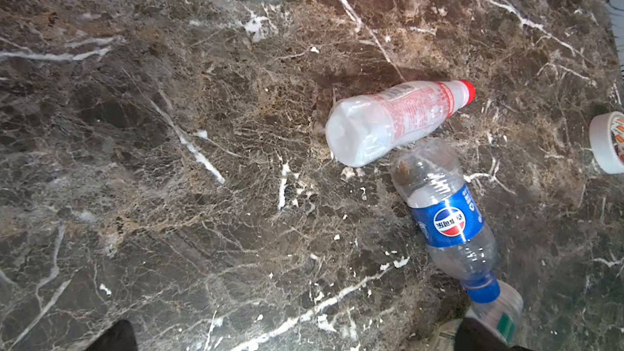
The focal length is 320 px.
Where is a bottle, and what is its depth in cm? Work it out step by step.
Pixel: (380, 121)
Endpoints: (388, 89), (413, 140)
Span in the image = √((413 − 388)² + (140 − 89)²) = 57 px
Physical span ≈ 5.0 cm
Depth = focal length × physical span ÷ span in the image = 320 × 5.0 ÷ 57 = 28.1 cm
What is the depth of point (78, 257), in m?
0.224
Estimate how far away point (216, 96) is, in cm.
28.3
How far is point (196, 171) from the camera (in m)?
0.265
